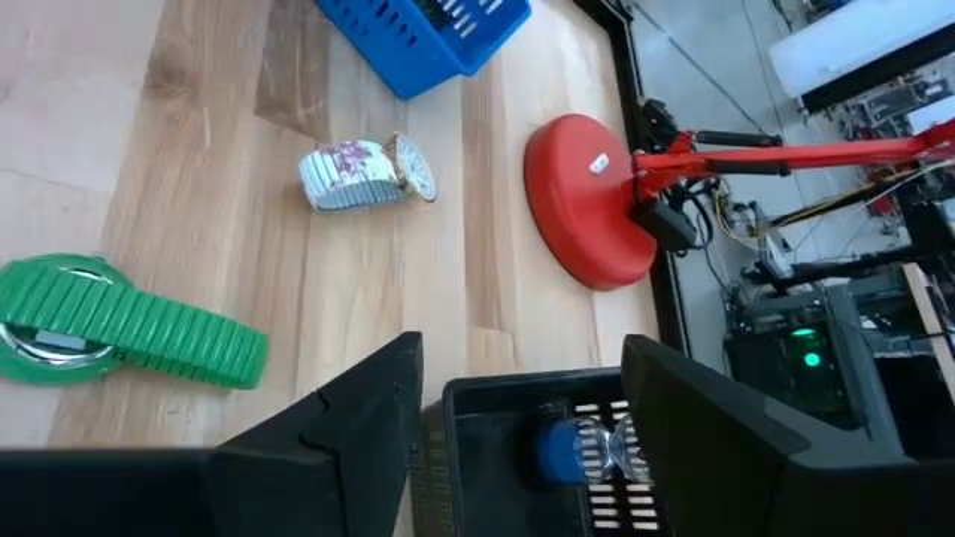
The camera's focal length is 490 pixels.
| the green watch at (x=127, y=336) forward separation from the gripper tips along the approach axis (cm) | 3.5 |
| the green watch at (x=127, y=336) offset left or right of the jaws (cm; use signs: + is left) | 11.8 |
